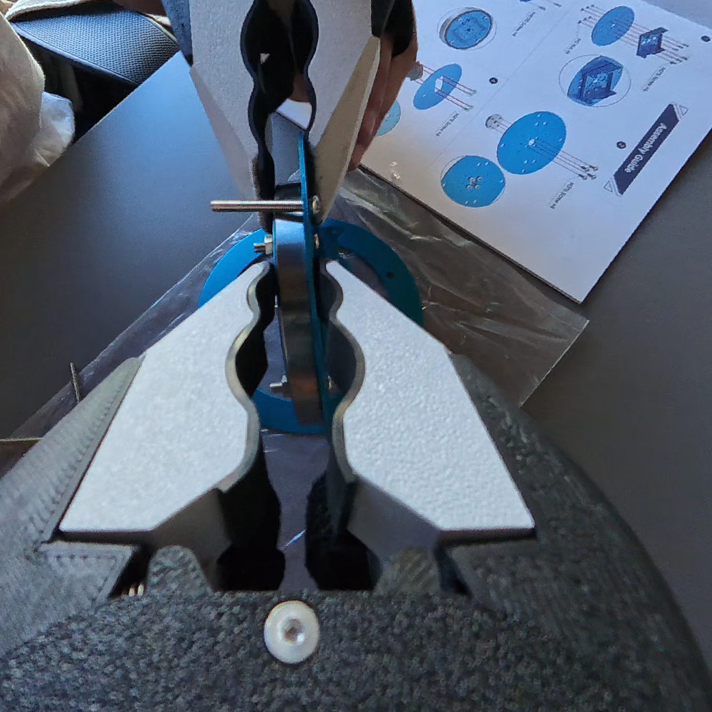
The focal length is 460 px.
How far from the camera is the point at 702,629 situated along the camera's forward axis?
21.5 centimetres

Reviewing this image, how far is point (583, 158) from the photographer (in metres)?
0.275

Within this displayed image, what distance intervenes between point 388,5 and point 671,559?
24.6 centimetres

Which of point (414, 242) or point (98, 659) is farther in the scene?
point (414, 242)

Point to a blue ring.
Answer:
[382,270]

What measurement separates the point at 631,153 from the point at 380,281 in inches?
6.51

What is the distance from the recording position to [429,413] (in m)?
0.085

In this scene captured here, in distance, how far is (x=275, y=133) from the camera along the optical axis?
27.6 cm

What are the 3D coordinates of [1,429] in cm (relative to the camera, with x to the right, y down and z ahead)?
(-18.4, 3.7, 22.2)

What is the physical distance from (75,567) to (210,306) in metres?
0.063

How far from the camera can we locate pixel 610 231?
10.36 inches

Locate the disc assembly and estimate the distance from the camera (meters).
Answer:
(302,335), 0.134 meters

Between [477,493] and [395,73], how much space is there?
192 mm

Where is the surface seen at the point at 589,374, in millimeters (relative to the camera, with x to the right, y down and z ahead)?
(111, 7, 242)

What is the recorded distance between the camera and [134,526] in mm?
63

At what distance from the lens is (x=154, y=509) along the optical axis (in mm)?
65

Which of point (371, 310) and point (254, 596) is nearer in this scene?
point (254, 596)

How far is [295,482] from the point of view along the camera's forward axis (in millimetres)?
223

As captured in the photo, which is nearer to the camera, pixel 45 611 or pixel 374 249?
pixel 45 611
